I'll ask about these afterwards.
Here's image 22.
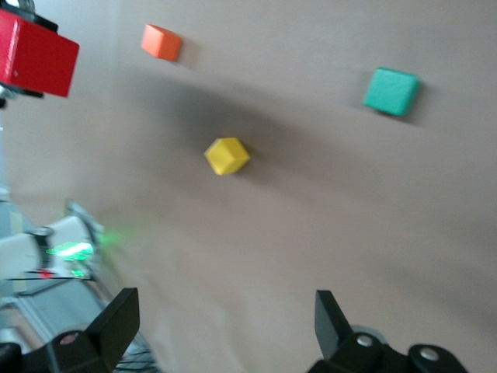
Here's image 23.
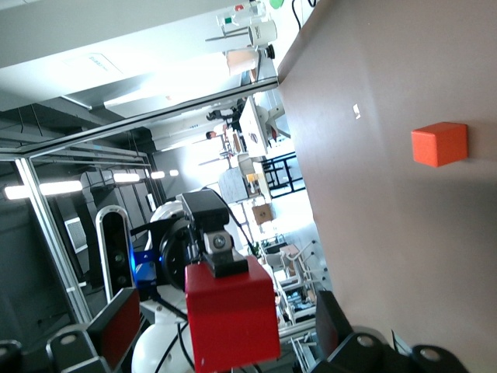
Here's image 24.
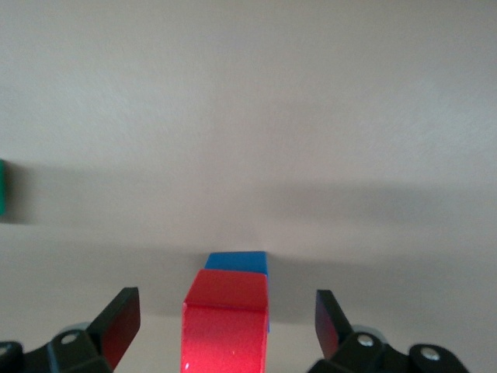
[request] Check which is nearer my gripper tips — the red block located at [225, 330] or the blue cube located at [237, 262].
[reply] the red block
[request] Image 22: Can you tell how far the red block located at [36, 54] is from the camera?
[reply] 10.0 inches
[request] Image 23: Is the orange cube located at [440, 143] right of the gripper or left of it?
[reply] right
